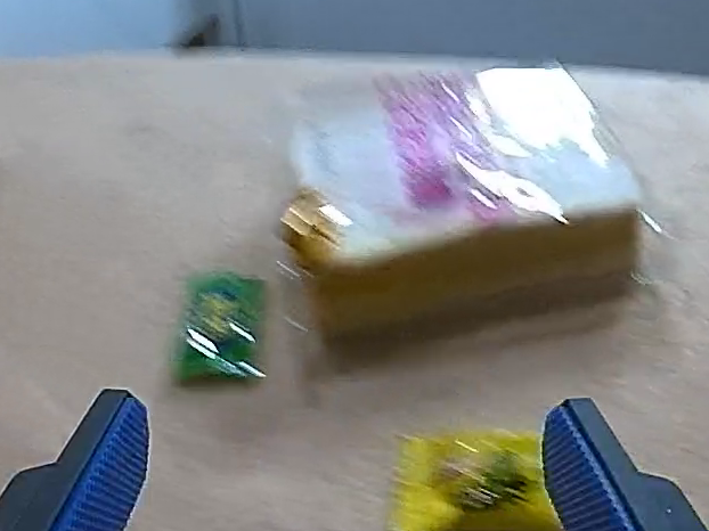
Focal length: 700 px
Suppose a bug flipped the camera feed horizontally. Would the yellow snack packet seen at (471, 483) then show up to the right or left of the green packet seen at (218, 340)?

left

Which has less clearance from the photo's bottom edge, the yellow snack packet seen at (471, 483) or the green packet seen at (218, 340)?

the yellow snack packet

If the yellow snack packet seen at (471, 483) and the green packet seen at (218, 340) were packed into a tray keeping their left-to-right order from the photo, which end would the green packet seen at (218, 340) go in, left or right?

left

